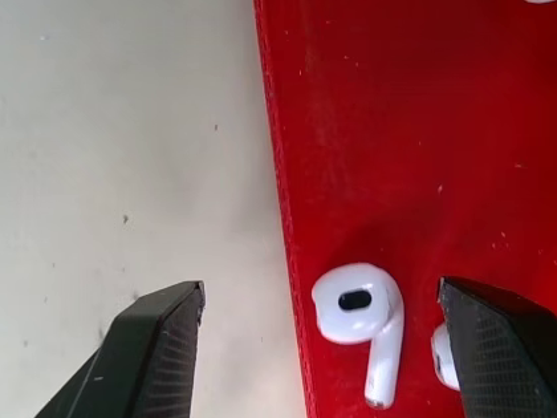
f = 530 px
[request] From this vantage point, how far off is the point at 464,284 in mm? Just the number.
[reply] 99
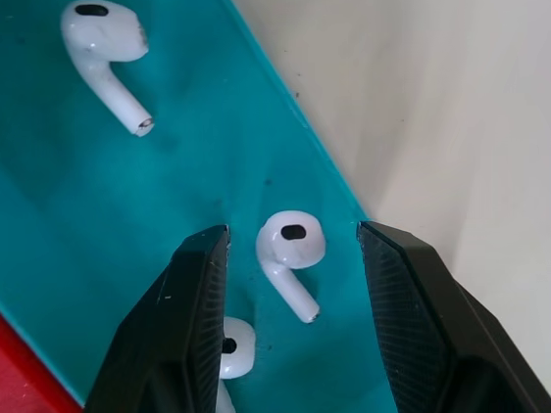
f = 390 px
[request] From this vantage point, how far off is the point at 433,125 in mm? Just the number.
[reply] 129
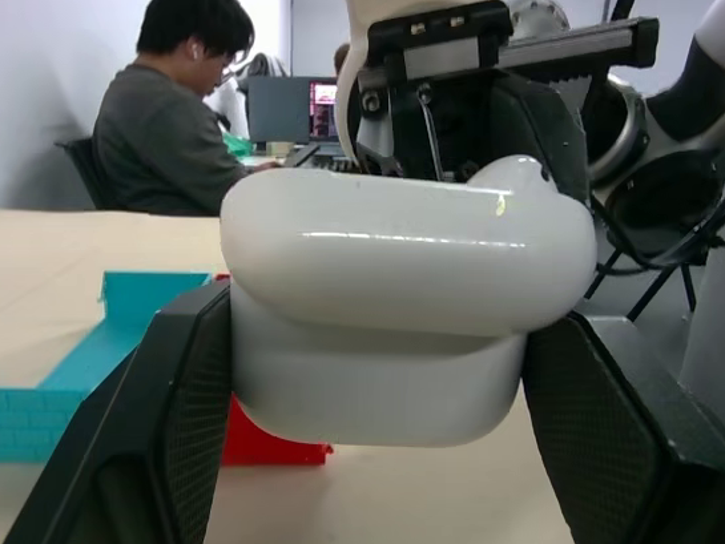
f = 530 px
[request] From this vantage point, how far off is the white case @ 402,311 in mm? Just the number.
[reply] 72
